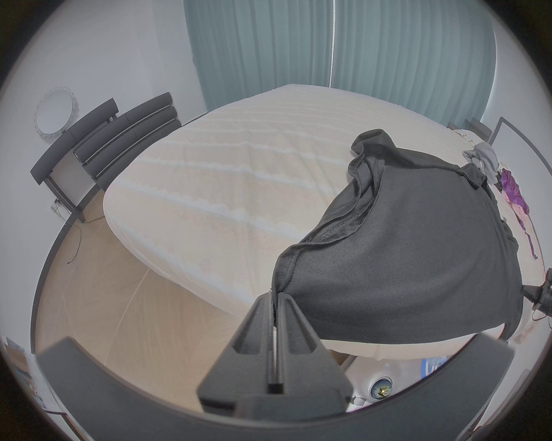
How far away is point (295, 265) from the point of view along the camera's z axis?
123mm

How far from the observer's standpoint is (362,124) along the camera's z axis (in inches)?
13.29

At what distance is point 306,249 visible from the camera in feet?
0.43

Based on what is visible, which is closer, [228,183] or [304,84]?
[228,183]

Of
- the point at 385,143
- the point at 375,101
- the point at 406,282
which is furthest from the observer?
the point at 375,101

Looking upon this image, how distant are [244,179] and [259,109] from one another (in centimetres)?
38.6

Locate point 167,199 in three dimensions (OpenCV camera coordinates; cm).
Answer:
(-16.1, -3.2, 19.1)

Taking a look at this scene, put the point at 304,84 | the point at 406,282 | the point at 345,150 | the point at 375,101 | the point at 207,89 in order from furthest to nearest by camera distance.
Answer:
the point at 207,89 → the point at 304,84 → the point at 375,101 → the point at 345,150 → the point at 406,282

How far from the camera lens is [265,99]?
539 mm

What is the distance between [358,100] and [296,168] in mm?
808

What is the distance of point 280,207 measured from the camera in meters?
0.17

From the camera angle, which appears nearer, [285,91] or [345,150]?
[345,150]

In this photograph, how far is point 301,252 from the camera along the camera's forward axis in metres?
0.13

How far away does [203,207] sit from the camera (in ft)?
0.58

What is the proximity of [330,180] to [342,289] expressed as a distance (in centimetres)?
14.7

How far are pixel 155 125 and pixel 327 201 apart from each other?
1979 millimetres

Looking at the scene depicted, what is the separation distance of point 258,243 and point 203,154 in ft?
0.72

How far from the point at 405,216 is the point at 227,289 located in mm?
213

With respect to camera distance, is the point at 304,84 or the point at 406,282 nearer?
the point at 406,282

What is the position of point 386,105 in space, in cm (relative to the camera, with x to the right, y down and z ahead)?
(67.1, -69.9, 62.5)

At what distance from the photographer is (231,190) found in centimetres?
19.1

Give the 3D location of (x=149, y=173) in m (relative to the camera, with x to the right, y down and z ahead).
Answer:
(-0.252, -0.095, 0.236)

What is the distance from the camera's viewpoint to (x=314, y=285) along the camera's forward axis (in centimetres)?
11.3
